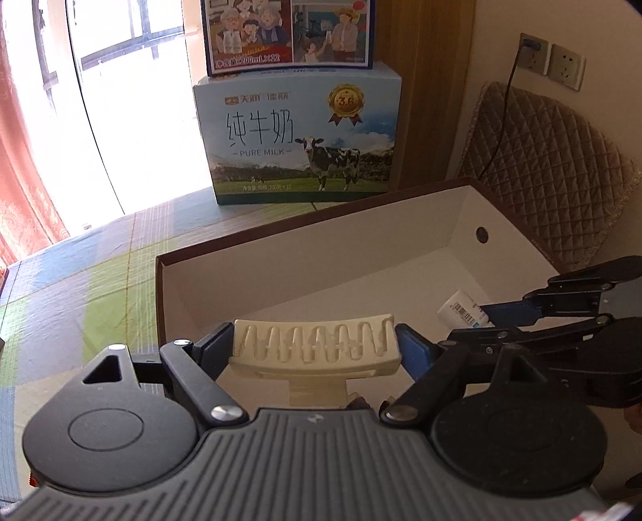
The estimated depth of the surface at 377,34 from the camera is 456 mm.
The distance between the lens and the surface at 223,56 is 330 mm.
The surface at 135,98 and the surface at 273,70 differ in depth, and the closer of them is the surface at 273,70.
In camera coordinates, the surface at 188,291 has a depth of 266 mm.
